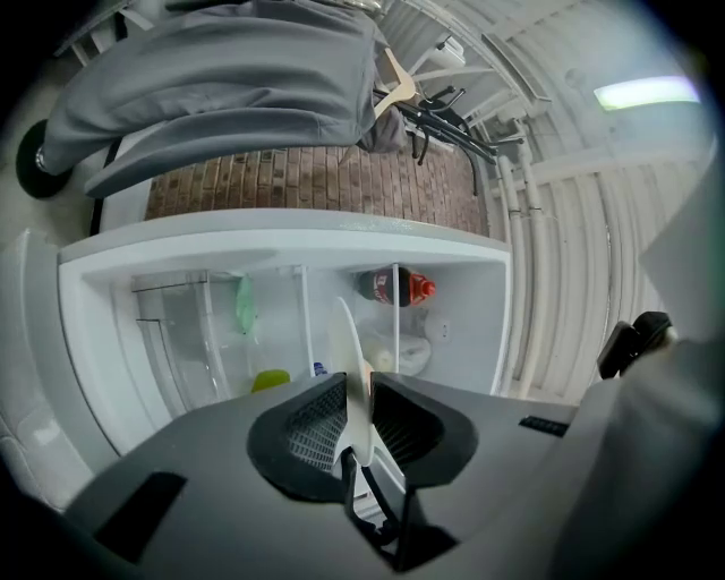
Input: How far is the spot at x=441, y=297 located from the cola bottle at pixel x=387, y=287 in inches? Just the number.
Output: 8.2
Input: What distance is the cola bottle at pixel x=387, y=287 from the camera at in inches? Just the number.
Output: 16.3
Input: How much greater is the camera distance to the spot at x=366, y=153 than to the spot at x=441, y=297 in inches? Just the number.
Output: 10.9
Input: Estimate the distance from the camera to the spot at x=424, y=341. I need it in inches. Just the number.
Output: 21.0
